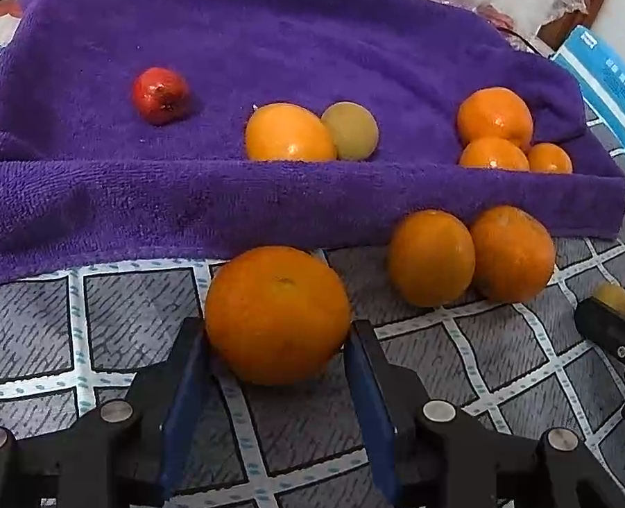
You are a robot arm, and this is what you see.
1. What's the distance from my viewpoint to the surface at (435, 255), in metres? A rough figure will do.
Around 0.14 m
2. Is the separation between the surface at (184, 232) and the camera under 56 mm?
No
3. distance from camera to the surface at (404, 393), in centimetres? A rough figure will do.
Around 9 cm
